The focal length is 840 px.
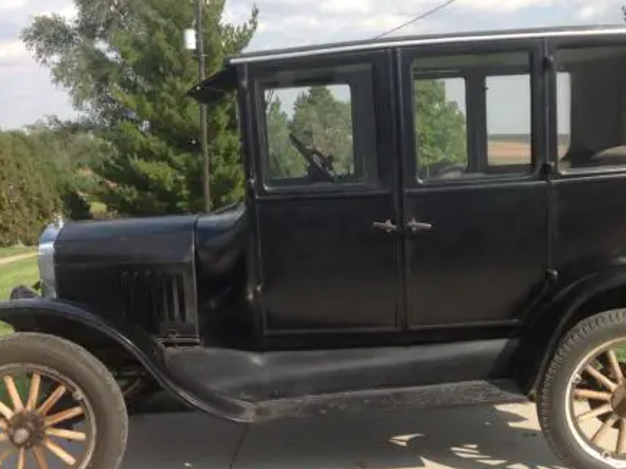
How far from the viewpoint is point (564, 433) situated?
142 inches

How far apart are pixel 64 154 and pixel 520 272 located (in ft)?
142

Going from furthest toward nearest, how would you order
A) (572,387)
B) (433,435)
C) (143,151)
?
1. (143,151)
2. (433,435)
3. (572,387)

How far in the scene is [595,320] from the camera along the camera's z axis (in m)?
3.65

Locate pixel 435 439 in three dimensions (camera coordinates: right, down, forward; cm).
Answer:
(65, 108, 437)

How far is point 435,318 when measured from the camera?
12.7ft

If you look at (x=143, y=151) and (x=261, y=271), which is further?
(x=143, y=151)

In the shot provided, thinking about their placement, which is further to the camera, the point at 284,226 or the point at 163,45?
the point at 163,45

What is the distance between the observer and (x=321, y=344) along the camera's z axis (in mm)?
3959

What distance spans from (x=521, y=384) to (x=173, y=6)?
22.0 metres

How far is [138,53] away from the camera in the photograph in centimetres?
2404

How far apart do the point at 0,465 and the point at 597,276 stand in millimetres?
2915

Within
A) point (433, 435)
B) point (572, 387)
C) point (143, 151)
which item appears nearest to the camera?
point (572, 387)

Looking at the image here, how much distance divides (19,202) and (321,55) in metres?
23.2

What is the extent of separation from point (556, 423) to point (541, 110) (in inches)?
54.9

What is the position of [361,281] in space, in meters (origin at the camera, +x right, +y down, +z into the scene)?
(0.23, 0.22, 3.83)

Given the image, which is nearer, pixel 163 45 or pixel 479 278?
pixel 479 278

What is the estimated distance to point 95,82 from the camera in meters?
44.9

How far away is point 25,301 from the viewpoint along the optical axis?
3.64 meters

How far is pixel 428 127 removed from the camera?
3.80 meters

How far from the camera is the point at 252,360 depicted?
12.8 ft

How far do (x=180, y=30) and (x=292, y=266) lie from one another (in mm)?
20997

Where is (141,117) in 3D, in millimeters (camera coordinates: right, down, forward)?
(-4716, -3232, 23355)
